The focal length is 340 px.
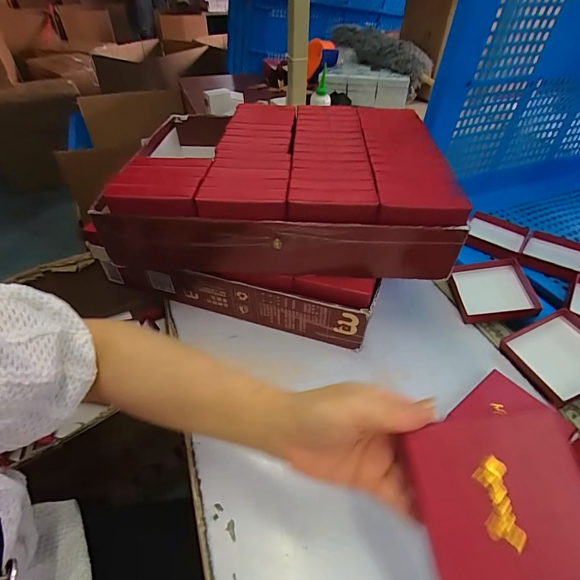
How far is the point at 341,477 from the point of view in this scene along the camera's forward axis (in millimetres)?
242

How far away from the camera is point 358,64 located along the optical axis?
3.625 feet

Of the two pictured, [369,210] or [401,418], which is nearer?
[401,418]

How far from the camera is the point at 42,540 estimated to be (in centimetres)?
33.5

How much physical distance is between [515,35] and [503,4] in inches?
2.31

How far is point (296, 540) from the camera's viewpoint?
0.298 m

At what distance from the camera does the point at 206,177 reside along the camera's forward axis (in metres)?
0.371

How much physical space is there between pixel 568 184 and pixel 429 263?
0.589 m

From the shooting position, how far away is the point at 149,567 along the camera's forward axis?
1.420ft

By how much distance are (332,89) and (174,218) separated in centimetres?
88.1

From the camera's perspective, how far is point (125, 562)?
0.429 m

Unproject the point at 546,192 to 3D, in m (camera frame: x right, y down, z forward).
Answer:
(0.528, -0.200, 0.710)

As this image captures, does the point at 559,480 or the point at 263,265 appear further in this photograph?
the point at 263,265

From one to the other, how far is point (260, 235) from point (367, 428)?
0.219 metres

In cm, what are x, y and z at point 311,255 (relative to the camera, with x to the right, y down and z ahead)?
(2.4, -3.9, 38.6)

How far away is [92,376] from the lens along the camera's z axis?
0.860 ft

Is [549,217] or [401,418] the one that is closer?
[401,418]

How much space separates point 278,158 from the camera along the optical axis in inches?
16.12

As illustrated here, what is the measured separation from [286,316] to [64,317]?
0.245 m

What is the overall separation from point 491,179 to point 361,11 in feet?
3.663

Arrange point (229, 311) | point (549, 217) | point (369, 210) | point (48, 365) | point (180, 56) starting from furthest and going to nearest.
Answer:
point (180, 56), point (549, 217), point (229, 311), point (369, 210), point (48, 365)

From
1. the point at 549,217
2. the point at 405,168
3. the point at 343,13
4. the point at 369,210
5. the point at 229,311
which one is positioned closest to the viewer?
the point at 369,210

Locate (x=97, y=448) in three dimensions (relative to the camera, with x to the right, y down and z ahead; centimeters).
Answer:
(-36.7, 30.3, 65.8)
